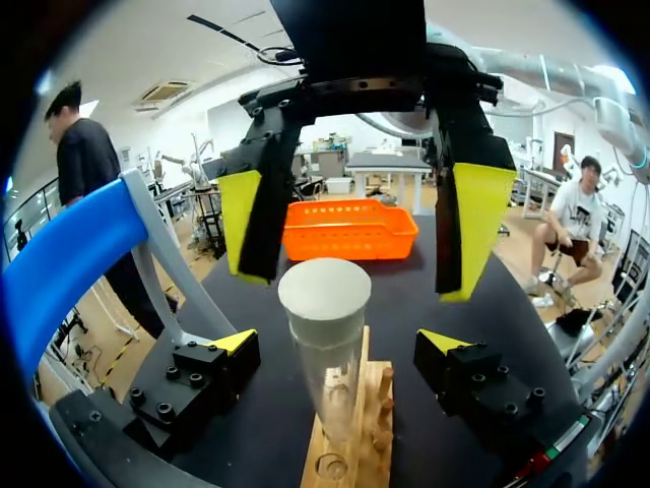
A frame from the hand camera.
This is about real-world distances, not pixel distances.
Question: Judging from the image, how far is pixel [232, 110] from pixel [502, 359]? Reply in plain English.
Answer: Looks like 6.45 m.

Question: Pixel [188, 184] is how far from the camera? Reply in plain English.
Answer: It's about 2.58 m away.

Question: Roughly how far is pixel [194, 126] from pixel [220, 222] in the actual scene? Reply in plain English.
Answer: The distance is about 4.56 m.

Question: From the camera, how far is pixel [429, 307]? Reply in plain English.
Answer: It's about 0.32 m away.

Question: I need to know which is nearer the camera, pixel [158, 242] or pixel [194, 126]. Reply in plain English.
Answer: Pixel [158, 242] is nearer.

Question: I want to know how far pixel [232, 110] is from the camera. Reply in plain English.
Answer: The depth is 4.30 m.

Question: Which is more close to camera, pixel [220, 222] or pixel [502, 359]? Reply in plain English.
Answer: Pixel [502, 359] is closer.

Question: distance between pixel [429, 307] and pixel [158, 242]? Reply in plain English.
Answer: About 0.37 m, straight-line.

